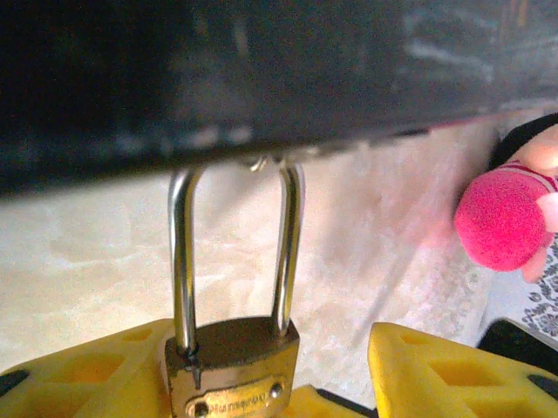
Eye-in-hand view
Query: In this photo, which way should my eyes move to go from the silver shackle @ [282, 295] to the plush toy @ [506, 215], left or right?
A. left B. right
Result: B.
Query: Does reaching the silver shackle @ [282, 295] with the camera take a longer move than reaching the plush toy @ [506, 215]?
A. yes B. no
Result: B.
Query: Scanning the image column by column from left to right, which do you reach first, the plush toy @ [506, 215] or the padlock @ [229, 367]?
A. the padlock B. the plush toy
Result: A.
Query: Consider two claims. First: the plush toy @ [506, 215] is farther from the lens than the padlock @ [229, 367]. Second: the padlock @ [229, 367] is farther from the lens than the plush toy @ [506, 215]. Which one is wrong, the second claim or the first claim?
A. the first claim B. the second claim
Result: B.
